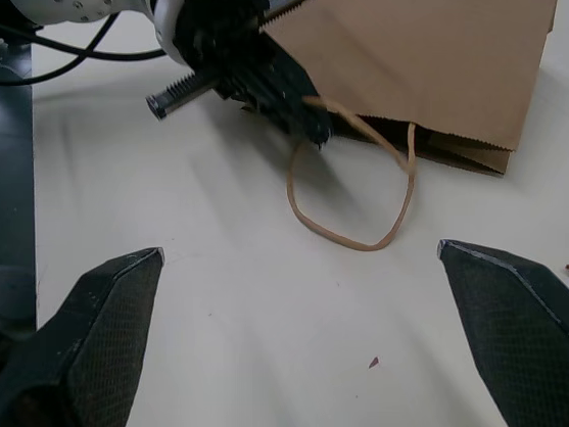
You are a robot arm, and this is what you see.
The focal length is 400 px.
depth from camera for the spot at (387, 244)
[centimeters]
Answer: 24.5 centimeters.
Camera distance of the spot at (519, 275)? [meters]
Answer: 0.076 meters.
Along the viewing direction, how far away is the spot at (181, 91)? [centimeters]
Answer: 22.8 centimeters.
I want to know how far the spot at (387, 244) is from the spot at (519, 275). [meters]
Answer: 0.170 meters.
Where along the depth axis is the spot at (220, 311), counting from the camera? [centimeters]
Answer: 22.6 centimeters.
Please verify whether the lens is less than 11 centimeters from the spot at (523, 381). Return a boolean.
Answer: True
